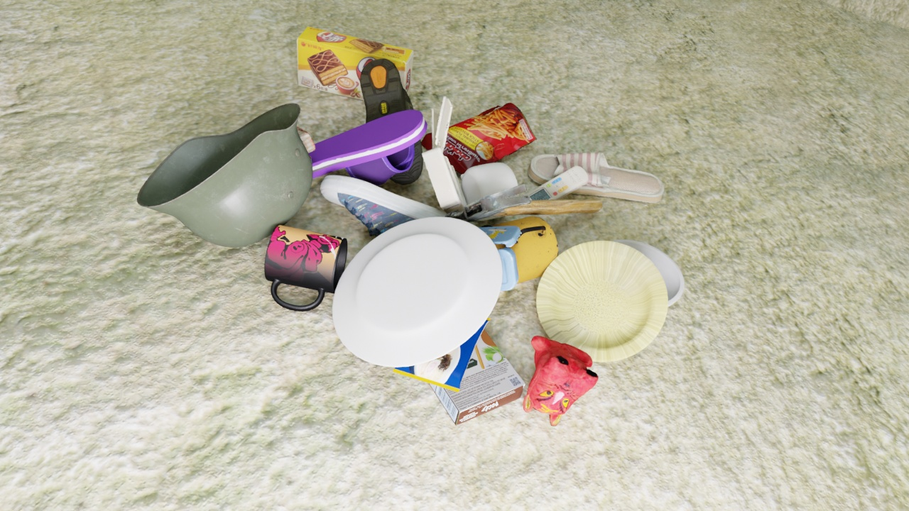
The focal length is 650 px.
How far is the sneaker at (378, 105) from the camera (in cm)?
121.8
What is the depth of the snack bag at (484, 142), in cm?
128.3
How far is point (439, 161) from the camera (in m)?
1.029
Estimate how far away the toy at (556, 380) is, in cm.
86.3
